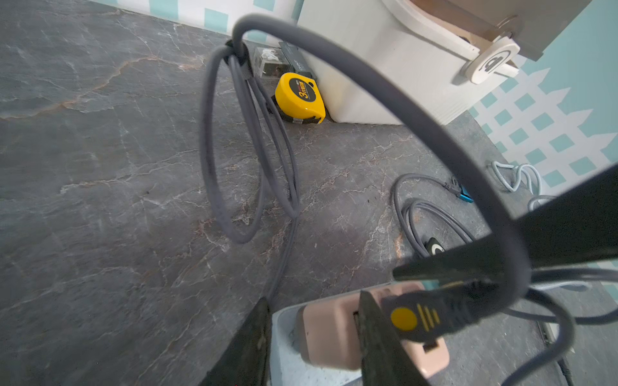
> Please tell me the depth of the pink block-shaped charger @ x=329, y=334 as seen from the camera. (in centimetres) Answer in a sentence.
Along the camera's viewing axis, the pink block-shaped charger @ x=329, y=334 is 9.8 cm out.
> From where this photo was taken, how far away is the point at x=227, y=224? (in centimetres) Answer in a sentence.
Looking through the camera, the point at x=227, y=224 is about 16.1 cm away.
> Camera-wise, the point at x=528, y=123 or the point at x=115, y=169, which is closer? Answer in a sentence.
Between the point at x=528, y=123 and the point at x=115, y=169, the one that comes first in depth is the point at x=115, y=169.
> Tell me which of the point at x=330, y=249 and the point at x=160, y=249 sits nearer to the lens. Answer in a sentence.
For the point at x=330, y=249 versus the point at x=160, y=249, closer to the camera is the point at x=160, y=249.
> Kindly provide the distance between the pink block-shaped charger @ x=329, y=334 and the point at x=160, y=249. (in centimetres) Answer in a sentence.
A string stretched from the pink block-shaped charger @ x=329, y=334 to the point at x=160, y=249 would measure 11.7 cm.
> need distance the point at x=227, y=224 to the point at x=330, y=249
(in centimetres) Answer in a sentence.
From the point at x=227, y=224 to the point at x=330, y=249 it is 9.1 cm.
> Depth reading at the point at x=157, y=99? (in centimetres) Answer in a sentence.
The z-distance from the camera to the point at x=157, y=99 is 18.9 cm.
